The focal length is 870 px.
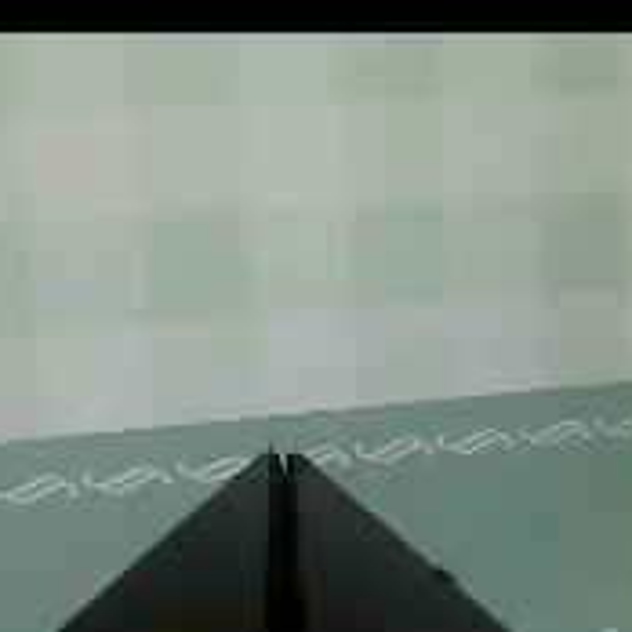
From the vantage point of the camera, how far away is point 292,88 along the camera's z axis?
328mm

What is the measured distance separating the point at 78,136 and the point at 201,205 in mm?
50

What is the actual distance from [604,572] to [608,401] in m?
0.07

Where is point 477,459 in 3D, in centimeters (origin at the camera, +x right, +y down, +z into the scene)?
(6.5, 5.8, 35.3)

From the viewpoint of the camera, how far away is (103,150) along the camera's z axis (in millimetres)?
315

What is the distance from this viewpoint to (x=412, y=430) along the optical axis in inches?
13.62

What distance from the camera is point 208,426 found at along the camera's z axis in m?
0.33

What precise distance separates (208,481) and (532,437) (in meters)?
0.13

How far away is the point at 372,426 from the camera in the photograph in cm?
34.2

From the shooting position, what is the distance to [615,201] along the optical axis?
14.14 inches

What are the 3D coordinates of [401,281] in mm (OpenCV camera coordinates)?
(33, -13, 341)

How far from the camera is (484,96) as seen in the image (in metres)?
0.34

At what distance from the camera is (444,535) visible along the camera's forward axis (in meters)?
0.35

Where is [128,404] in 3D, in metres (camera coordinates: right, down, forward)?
(-0.069, 0.033, 0.321)

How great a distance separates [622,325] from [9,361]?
24.3 centimetres

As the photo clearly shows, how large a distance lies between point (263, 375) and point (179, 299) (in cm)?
4.3

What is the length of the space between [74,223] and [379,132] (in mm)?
119

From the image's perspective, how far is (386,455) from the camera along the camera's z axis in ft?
1.13
